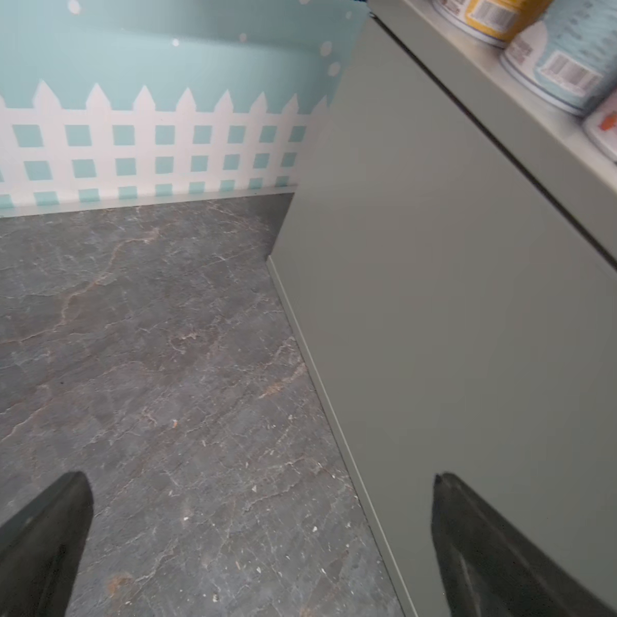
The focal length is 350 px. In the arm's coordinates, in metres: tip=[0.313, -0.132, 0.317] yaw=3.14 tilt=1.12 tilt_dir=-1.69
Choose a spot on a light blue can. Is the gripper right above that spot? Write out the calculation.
Light blue can: pixel (571, 56)
Spot straight below the gripper: (179, 551)
Gap right in the image: about 0.175 m
Gap up in the image: about 0.207 m
Image right, in the arm's axes = (cos(yaw), sin(yaw)) = (cos(3.14), sin(3.14)) = (-1.000, 0.002)
Image up, in the arm's axes = (-sin(yaw), cos(yaw)) = (-0.002, -1.000)
Move = gap right * image right + gap up * image up = 0.175 * (-1.000, 0.002) + 0.207 * (-0.002, -1.000) = (-0.175, -0.207) m
New position = tip + move = (0.313, -0.132) + (-0.175, -0.207) = (0.138, -0.339) m
Length of the move = sqrt((-0.175)^2 + (-0.207)^2) = 0.271 m
Lined up (within 0.02 m)? 0.271 >= 0.02, so no
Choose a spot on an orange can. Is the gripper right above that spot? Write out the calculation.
Orange can: pixel (492, 20)
Spot straight below the gripper: (179, 551)
Gap right in the image: about 0.161 m
Gap up in the image: about 0.275 m
Image right, in the arm's axes = (cos(yaw), sin(yaw)) = (cos(3.14), sin(3.14)) = (-1.000, 0.002)
Image up, in the arm's axes = (-sin(yaw), cos(yaw)) = (-0.002, -1.000)
Move = gap right * image right + gap up * image up = 0.161 * (-1.000, 0.002) + 0.275 * (-0.002, -1.000) = (-0.162, -0.275) m
New position = tip + move = (0.313, -0.132) + (-0.162, -0.275) = (0.151, -0.407) m
Length of the move = sqrt((-0.162)^2 + (-0.275)^2) = 0.319 m
Lined up (within 0.02 m)? 0.319 >= 0.02, so no
